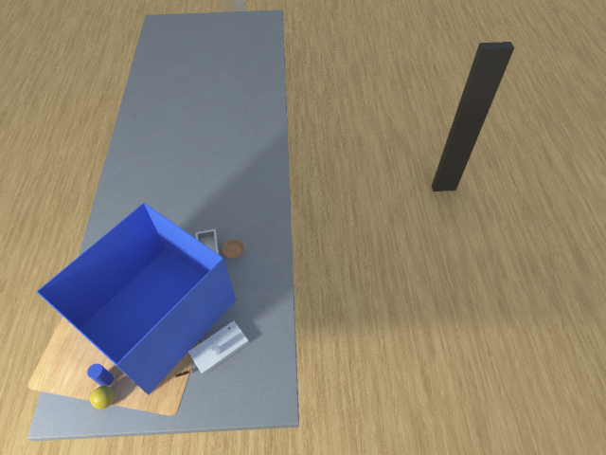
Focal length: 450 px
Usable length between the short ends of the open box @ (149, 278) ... 0.259 m
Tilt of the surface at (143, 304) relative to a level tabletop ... 0 degrees
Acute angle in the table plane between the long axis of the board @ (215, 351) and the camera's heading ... 53 degrees
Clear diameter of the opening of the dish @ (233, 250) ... 0.049 m
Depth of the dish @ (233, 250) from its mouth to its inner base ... 0.007 m
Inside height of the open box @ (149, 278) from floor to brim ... 0.181 m
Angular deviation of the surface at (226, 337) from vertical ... 90 degrees
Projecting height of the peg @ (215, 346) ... 0.029 m
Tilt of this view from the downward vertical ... 35 degrees
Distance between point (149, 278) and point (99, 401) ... 0.291 m
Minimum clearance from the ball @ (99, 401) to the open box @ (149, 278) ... 0.036 m
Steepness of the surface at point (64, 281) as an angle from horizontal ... 90 degrees
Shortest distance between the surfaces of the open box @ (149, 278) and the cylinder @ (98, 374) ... 0.017 m
